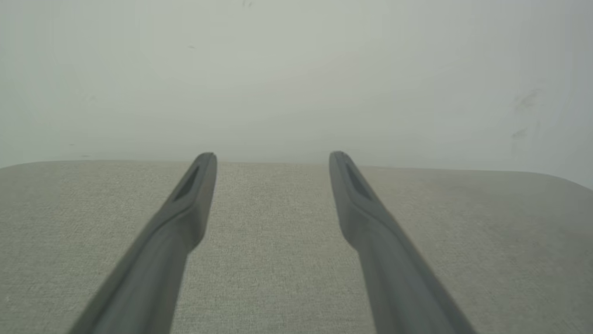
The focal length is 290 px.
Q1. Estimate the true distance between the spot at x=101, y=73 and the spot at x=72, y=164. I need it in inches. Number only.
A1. 8.7

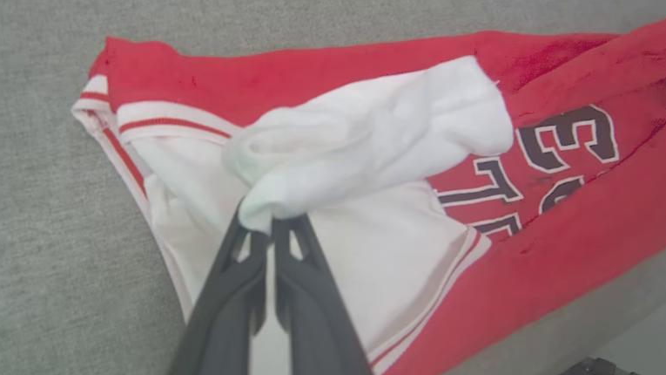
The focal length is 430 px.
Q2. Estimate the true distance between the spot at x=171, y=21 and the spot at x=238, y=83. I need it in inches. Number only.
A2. 1.9

